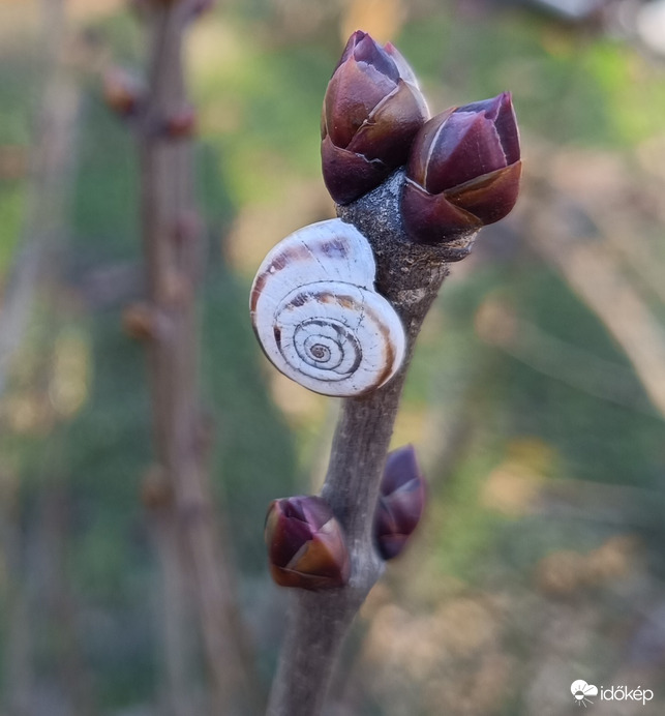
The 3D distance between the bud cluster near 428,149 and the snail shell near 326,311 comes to 0.017 m.
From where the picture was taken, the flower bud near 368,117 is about 0.079 m away.
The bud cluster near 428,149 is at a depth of 0.077 m.
